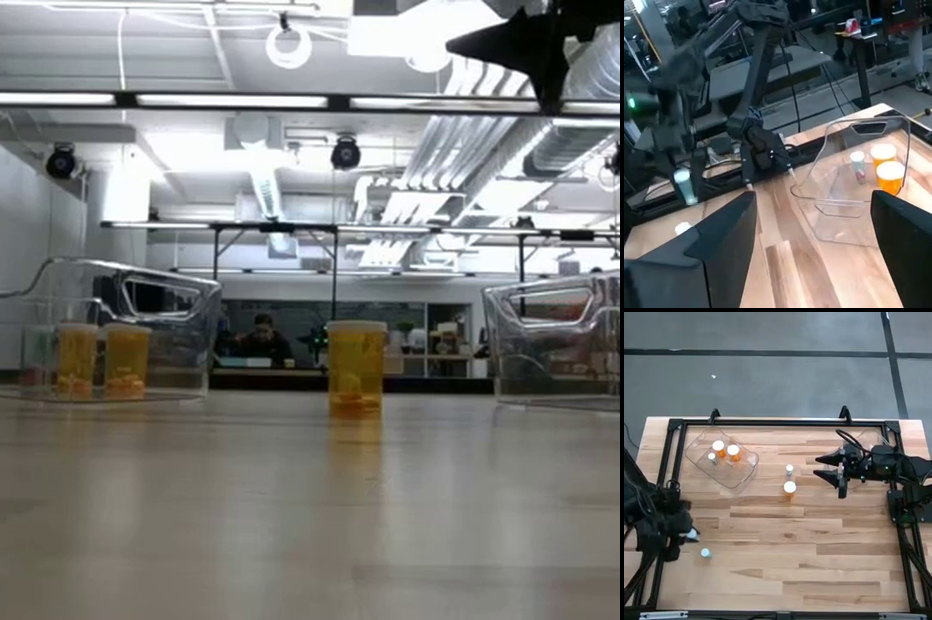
Q: In gripper-forward terms, how far away is the bottle located at [686, 186] from the tips? No need to be exact.
A: The along-axis distance from the fingertips to the bottle located at [686, 186] works out to 332 millimetres.
Q: Where is the bottle located at [686, 186] left-right relative to the gripper fingers, and how far? No need to be exact.
A: Measured sideways from the fingers, the position of the bottle located at [686, 186] is 195 millimetres to the left.
